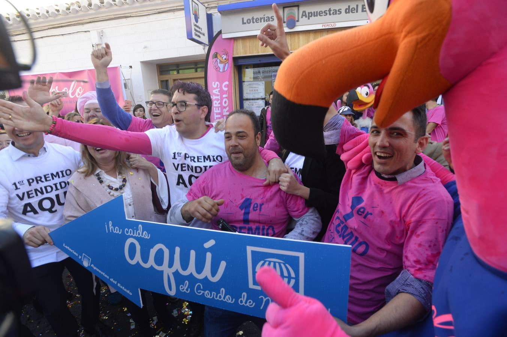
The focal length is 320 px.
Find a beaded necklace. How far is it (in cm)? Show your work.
Position in the image: (111, 187)
Edges: (96, 179), (124, 187)
Span in the image = sqrt((124 - 96)**2 + (187 - 179)**2) = 29 px
Actual span ~ 13.5 cm
Distance = focal length * actual span / span in the image = 320 * 13.5 / 29 = 149.0 cm
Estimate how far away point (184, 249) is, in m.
1.071
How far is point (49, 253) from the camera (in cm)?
144.7
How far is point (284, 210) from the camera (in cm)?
126.1
